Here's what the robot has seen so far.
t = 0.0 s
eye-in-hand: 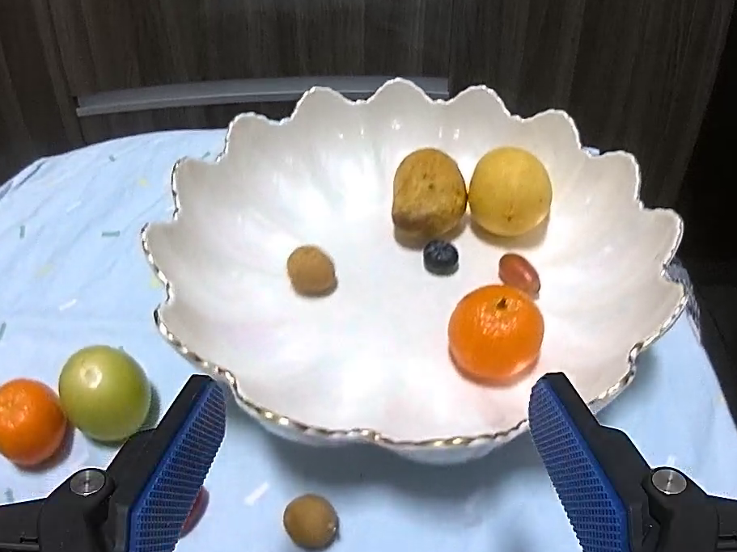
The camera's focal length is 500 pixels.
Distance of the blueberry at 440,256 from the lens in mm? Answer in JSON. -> {"answer_mm": 290}
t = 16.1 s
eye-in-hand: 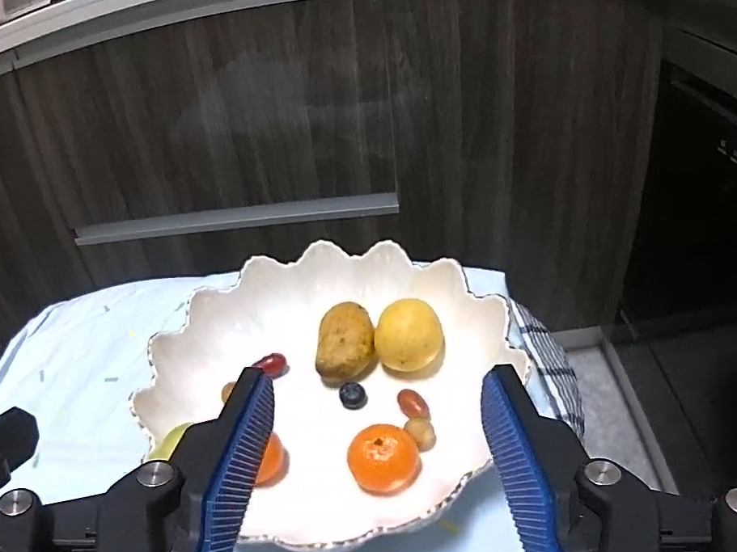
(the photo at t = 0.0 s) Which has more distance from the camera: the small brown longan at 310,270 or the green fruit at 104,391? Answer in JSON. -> {"answer": "small brown longan"}
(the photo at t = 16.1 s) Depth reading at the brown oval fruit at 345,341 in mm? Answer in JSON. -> {"answer_mm": 389}
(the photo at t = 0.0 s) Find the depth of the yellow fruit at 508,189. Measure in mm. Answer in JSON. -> {"answer_mm": 287}
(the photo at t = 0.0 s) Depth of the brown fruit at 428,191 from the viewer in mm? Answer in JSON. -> {"answer_mm": 304}
